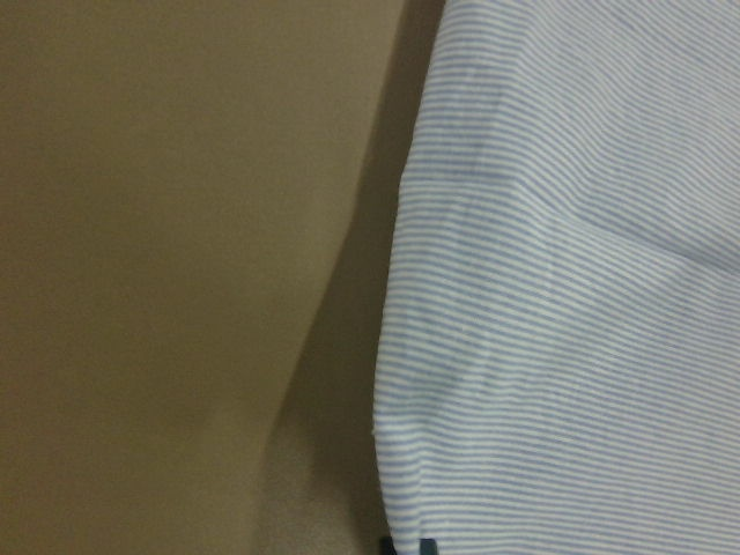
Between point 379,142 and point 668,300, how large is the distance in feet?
0.39

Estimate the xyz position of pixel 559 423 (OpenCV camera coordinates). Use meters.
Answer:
(0.063, 0.048, 0.181)

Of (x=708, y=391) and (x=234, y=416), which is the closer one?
(x=234, y=416)

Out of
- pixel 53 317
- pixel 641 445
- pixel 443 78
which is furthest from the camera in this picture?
pixel 641 445

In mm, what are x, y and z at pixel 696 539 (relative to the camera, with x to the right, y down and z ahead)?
(117, 93, 192)

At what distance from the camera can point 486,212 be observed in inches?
6.51

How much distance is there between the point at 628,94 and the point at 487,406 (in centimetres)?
12.4

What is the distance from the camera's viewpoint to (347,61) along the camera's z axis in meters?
0.17

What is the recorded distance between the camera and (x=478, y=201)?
0.17m

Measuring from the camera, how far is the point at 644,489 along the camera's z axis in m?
0.19

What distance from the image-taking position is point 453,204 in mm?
164

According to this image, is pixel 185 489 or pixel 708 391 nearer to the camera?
pixel 185 489

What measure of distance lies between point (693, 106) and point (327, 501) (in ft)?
0.64

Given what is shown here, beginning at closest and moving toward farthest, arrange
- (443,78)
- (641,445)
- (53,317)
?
1. (53,317)
2. (443,78)
3. (641,445)

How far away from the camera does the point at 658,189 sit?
193 mm

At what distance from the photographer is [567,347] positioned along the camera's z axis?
18.0 centimetres

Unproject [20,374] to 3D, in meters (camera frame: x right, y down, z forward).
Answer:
(-0.092, 0.024, 0.140)

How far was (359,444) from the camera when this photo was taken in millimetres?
169

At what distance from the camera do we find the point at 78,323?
14.4 cm

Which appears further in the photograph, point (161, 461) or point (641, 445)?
point (641, 445)

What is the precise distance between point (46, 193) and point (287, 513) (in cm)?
11.3

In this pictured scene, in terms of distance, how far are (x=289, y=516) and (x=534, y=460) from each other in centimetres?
8.1

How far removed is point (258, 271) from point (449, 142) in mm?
70
